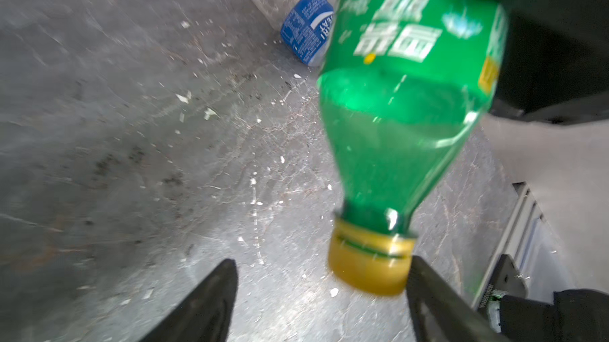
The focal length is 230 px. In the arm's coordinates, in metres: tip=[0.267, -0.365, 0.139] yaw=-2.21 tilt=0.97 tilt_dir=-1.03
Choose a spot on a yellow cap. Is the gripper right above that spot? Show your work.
Yellow cap: at (370, 258)
Where the gripper would land: (320, 275)
Gap right in the image ≈ 0.002 m
Gap up in the image ≈ 0.007 m
Image right, in the arm's axes = (cos(yaw), sin(yaw)) = (cos(-2.21), sin(-2.21)) = (-0.597, -0.803)
Image up, in the arm's axes = (-sin(yaw), cos(yaw)) = (0.803, -0.597)
Move = gap right × image right + gap up × image up = 0.002 × (-0.597, -0.803) + 0.007 × (0.803, -0.597) = (0.004, -0.006) m
New position = tip + move = (0.267, -0.365) + (0.004, -0.006) = (0.271, -0.371) m
Distance to move = √(0.004² + (-0.006)²) = 0.007 m
Lined up (within 0.02 m)? 0.007 < 0.02, so yes
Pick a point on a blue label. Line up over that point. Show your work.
Blue label: at (305, 30)
Where the gripper would land: (320, 275)
Gap right in the image ≈ 0.020 m (as if seen from straight overhead; perspective puts the point's pixel left of the landing spot)
Gap up in the image ≈ 0.207 m
Image right, in the arm's axes = (cos(yaw), sin(yaw)) = (cos(-2.21), sin(-2.21)) = (-0.597, -0.803)
Image up, in the arm's axes = (-sin(yaw), cos(yaw)) = (0.803, -0.597)
Move = gap right × image right + gap up × image up = 0.020 × (-0.597, -0.803) + 0.207 × (0.803, -0.597) = (0.154, -0.140) m
New position = tip + move = (0.267, -0.365) + (0.154, -0.140) = (0.421, -0.505) m
Distance to move = √(0.154² + (-0.140)²) = 0.208 m
Lined up before the move (within 0.02 m)? 0.208 ≥ 0.02, so no
